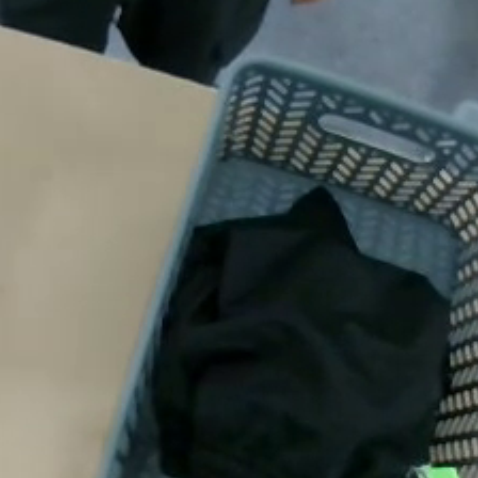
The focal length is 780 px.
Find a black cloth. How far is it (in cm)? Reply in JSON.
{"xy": [301, 346], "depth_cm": 40.5}
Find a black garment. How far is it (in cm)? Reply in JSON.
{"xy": [184, 28], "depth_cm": 88.4}
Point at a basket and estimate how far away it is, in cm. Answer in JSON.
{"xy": [440, 199], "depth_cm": 55.7}
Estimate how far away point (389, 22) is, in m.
1.685
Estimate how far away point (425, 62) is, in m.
1.669
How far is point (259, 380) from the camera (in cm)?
41.0
